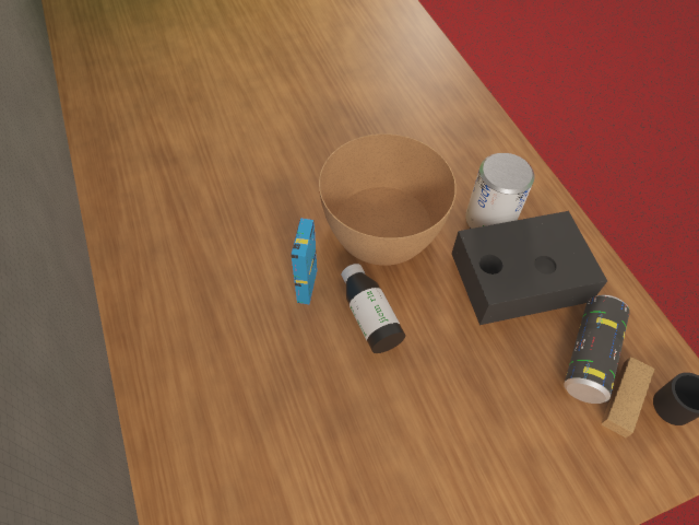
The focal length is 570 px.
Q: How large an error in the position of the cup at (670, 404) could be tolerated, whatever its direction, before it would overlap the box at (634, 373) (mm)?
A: 14
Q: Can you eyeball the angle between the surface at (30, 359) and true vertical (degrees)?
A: 0
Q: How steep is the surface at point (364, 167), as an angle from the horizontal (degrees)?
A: 75
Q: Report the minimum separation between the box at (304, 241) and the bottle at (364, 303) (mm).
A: 37
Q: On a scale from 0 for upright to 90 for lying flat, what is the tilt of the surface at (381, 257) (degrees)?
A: 16
